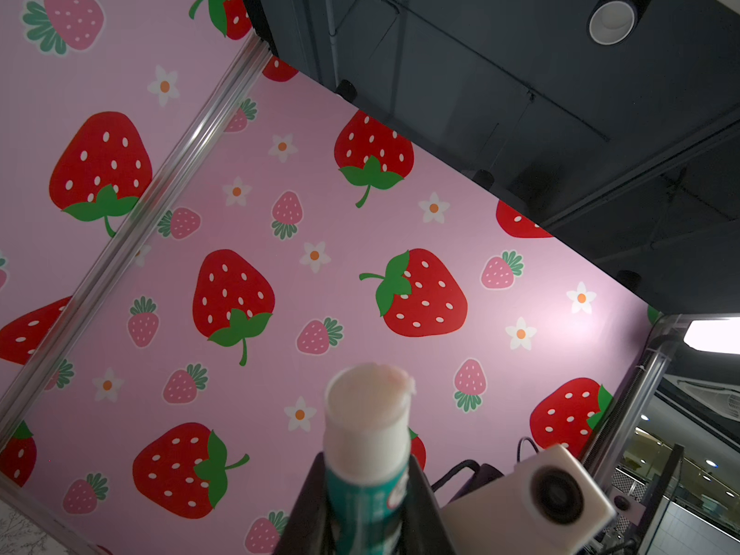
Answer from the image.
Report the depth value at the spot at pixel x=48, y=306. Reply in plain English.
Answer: About 58.3 cm from the camera.
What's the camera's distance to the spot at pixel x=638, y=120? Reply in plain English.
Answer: Estimated at 206.7 cm.
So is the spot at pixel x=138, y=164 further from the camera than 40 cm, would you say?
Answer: yes
